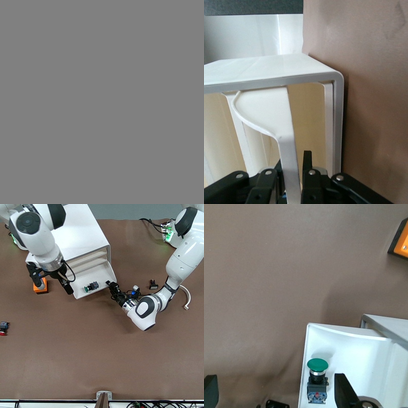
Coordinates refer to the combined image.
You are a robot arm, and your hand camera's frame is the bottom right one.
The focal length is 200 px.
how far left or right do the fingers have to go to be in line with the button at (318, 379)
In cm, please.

6.6 cm right.

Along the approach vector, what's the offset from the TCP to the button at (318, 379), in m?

~0.185 m.

